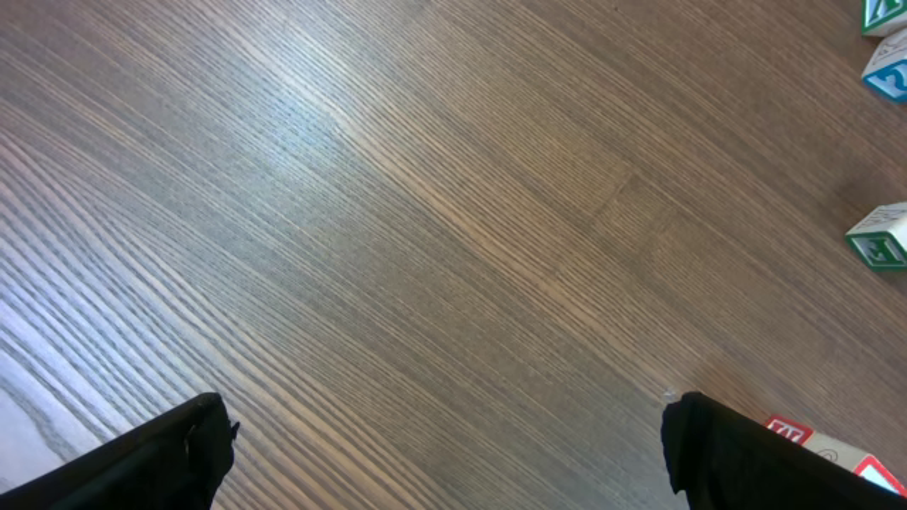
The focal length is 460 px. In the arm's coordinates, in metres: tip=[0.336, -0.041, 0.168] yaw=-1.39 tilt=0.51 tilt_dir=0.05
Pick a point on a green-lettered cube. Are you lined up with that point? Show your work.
Green-lettered cube: pixel (879, 235)
Going straight down, the gripper lands at: (432, 327)
Error right in the image ≈ 0.267 m
Error up in the image ≈ 0.057 m
Image right, in the arm's axes = (cos(yaw), sin(yaw)) = (cos(-1.39), sin(-1.39)) = (0.180, -0.984)
Image up, in the arm's axes = (-sin(yaw), cos(yaw)) = (0.984, 0.180)
Move = error right × image right + error up × image up = 0.267 × (0.180, -0.984) + 0.057 × (0.984, 0.180) = (0.104, -0.252) m
Target = tip + move = (0.336, -0.041) + (0.104, -0.252) = (0.440, -0.293) m
Length of the move = √(0.104² + (-0.252)²) = 0.273 m
Lined up (within 0.02 m)? 0.273 ≥ 0.02, so no
